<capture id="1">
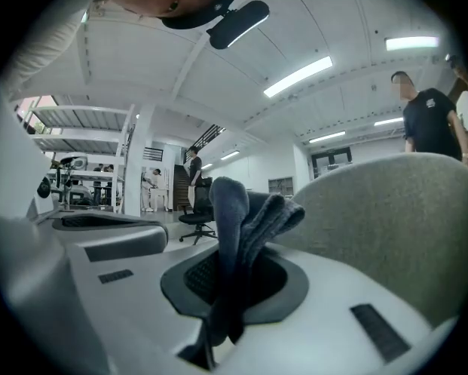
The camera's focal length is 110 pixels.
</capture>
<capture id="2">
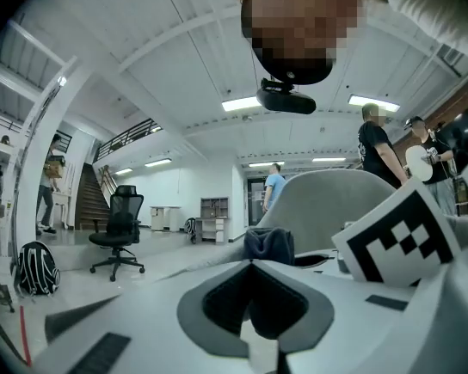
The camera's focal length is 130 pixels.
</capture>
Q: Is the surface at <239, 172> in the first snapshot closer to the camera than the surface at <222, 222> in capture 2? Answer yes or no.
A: No.
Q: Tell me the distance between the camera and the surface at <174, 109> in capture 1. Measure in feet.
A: About 6.6 ft.
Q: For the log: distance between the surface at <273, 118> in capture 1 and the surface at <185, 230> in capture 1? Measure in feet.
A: About 11.3 ft.
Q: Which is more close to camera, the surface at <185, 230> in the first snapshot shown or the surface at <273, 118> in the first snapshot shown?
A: The surface at <185, 230> in the first snapshot shown.
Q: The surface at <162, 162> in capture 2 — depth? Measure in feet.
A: About 13.2 ft.
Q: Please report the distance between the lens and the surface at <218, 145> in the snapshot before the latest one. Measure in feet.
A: About 14.0 ft.
